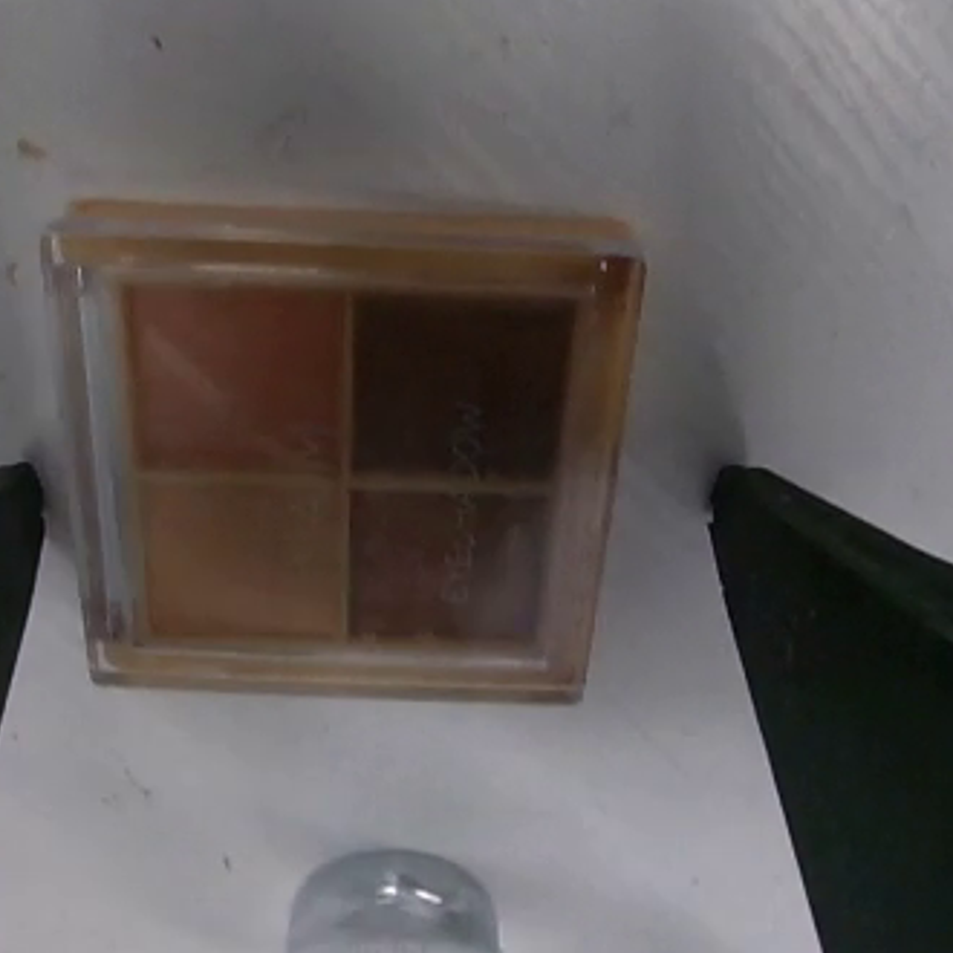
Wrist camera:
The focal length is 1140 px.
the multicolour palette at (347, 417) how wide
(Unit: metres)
0.067 metres
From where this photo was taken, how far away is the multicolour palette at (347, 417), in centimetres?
13.7 centimetres
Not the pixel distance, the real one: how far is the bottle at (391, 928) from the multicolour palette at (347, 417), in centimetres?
9.3 centimetres
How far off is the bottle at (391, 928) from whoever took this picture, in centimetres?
17.7 centimetres
